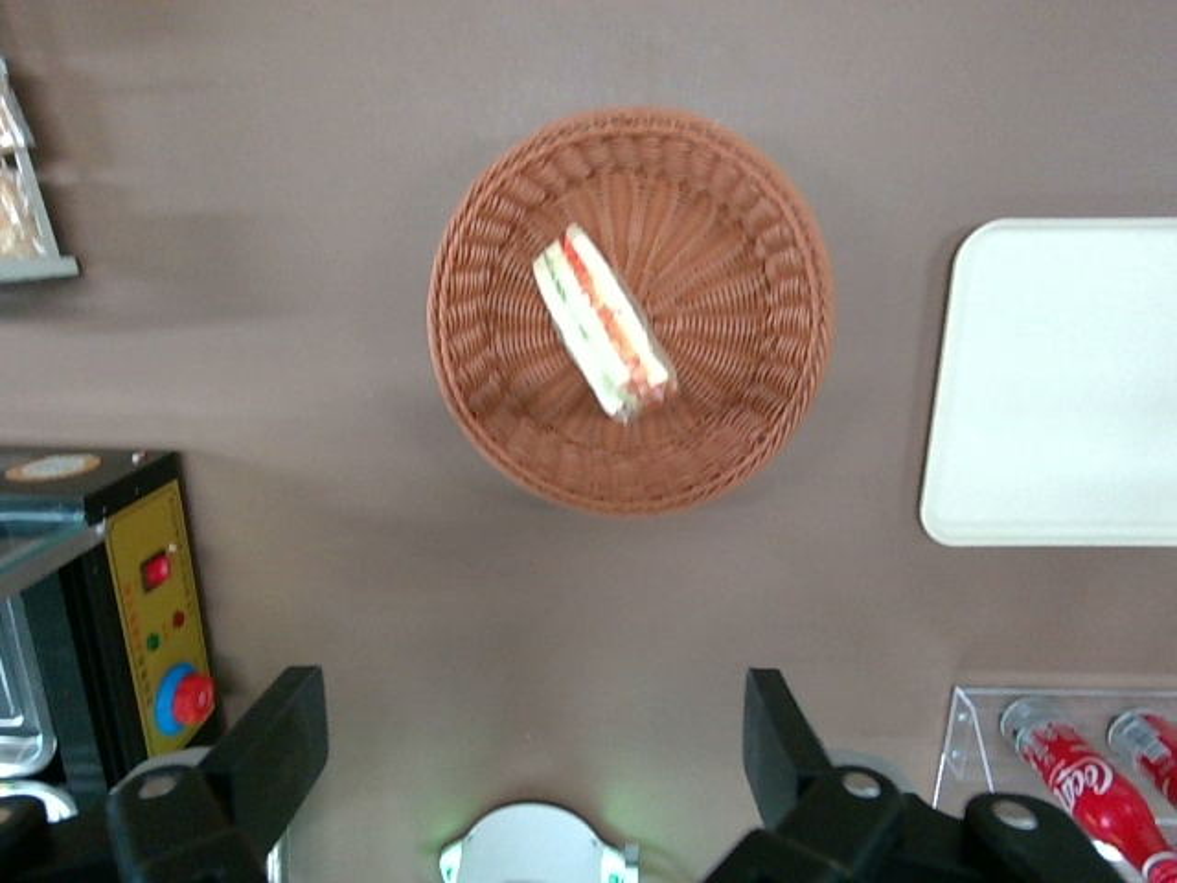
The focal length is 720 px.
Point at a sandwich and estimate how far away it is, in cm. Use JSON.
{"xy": [604, 321], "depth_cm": 47.8}
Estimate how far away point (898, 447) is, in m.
0.594
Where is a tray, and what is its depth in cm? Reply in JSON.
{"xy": [1058, 379], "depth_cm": 57.3}
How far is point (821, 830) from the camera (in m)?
0.095
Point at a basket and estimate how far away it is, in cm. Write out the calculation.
Location: (736, 425)
Edge pixels: (427, 312), (834, 312)
Span in pixels = 834 − 427 = 407 px
Real span ≈ 29.2 cm
Distance = focal length × real span / span in pixels = 720 × 29.2 / 407 = 51.7 cm
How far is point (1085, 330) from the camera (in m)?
0.560
